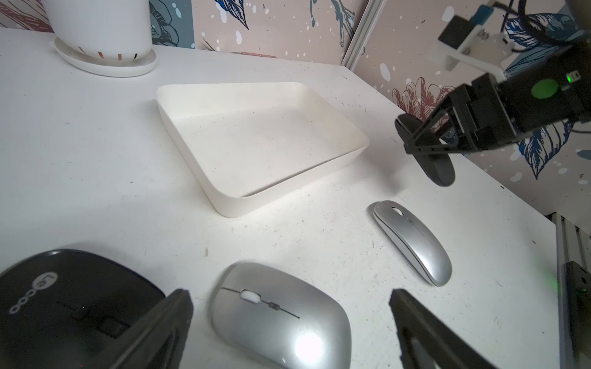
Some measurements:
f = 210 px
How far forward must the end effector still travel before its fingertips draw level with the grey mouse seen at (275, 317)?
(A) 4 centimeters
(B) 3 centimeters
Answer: B
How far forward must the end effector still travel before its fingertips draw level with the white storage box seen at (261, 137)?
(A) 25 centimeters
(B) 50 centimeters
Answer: A
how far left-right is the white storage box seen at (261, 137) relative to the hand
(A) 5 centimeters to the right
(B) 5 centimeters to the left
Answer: B
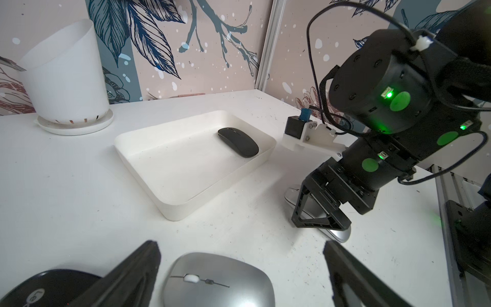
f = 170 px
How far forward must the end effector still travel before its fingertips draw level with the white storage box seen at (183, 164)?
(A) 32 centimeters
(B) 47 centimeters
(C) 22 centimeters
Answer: C
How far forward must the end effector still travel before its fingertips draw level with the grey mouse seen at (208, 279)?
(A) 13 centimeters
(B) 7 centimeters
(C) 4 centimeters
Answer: C
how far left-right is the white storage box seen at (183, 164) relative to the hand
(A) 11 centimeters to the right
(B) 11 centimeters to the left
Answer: B
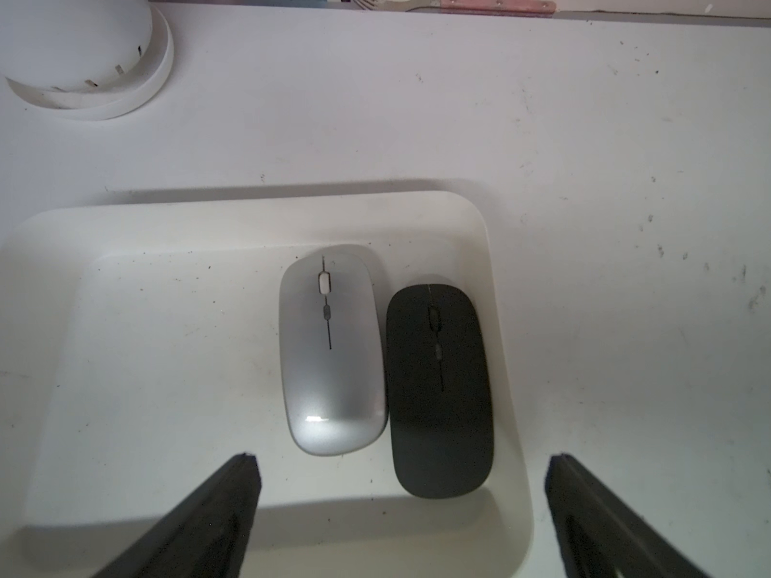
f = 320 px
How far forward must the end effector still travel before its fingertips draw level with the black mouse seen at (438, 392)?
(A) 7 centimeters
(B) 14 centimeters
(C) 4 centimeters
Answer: A
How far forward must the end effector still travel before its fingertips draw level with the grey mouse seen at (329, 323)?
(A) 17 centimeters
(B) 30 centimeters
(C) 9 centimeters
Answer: C
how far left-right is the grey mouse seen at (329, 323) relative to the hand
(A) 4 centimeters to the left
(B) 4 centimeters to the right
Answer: A
